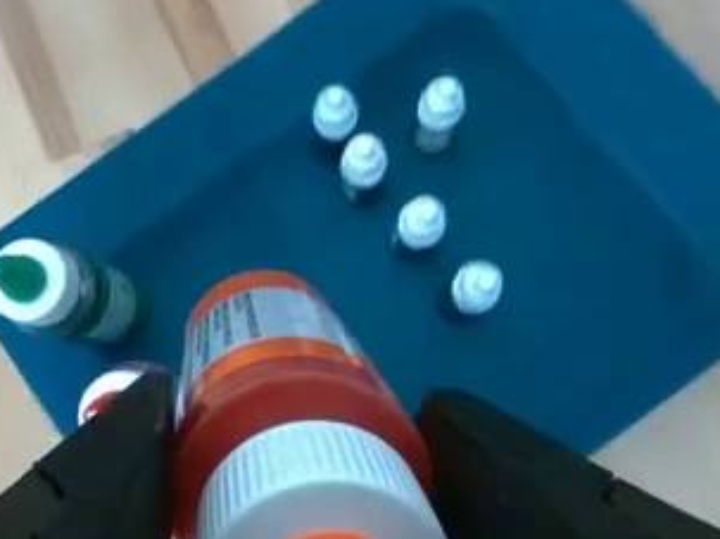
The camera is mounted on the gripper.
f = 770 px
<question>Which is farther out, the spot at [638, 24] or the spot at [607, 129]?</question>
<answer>the spot at [607, 129]</answer>
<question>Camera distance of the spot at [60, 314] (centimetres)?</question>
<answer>approx. 24.2 cm</answer>
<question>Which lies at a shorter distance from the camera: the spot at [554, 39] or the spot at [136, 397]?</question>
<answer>the spot at [136, 397]</answer>
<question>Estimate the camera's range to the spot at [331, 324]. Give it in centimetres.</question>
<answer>approx. 12.6 cm</answer>
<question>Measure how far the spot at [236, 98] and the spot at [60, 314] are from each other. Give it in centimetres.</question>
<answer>approx. 11.4 cm</answer>
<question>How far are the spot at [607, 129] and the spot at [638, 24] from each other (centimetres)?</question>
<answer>approx. 6.0 cm</answer>
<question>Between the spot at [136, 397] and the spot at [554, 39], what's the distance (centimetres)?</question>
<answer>approx. 29.0 cm</answer>
